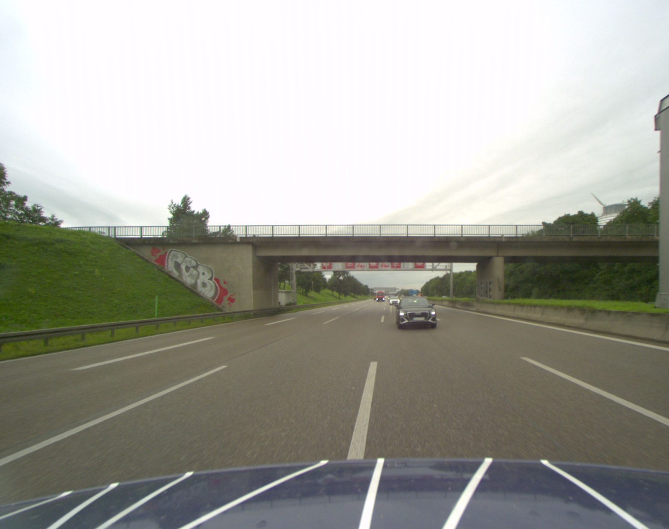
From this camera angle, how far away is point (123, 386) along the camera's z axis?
7.07m

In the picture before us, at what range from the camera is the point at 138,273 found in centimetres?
2763

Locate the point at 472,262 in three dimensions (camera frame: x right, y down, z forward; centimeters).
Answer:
(1473, -24, 3202)

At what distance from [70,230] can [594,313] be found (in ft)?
119

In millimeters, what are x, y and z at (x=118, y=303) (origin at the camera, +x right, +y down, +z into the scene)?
(-13582, 2673, 22784)

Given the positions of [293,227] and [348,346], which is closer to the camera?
[348,346]

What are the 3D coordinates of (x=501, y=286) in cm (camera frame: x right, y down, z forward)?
(1487, 188, 2631)

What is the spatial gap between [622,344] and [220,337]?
1521 centimetres

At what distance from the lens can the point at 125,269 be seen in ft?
89.3

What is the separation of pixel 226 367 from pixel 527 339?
933 cm

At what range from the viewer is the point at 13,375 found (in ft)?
29.4

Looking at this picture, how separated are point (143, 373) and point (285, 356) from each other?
335 centimetres

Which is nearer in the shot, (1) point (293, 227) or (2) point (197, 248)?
(1) point (293, 227)

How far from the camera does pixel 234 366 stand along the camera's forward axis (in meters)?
8.44

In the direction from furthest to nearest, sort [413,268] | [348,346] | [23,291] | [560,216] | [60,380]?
[560,216] → [413,268] → [23,291] → [348,346] → [60,380]

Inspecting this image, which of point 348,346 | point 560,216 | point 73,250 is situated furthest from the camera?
point 560,216

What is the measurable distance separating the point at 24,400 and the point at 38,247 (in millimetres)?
23608

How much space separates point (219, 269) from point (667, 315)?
98.3 ft

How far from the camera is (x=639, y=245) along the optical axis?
24.8 metres

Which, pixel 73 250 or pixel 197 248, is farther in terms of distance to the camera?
pixel 197 248

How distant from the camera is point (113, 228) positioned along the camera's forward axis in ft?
105

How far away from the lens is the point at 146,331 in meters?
17.4

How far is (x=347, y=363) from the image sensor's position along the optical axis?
7.90 meters
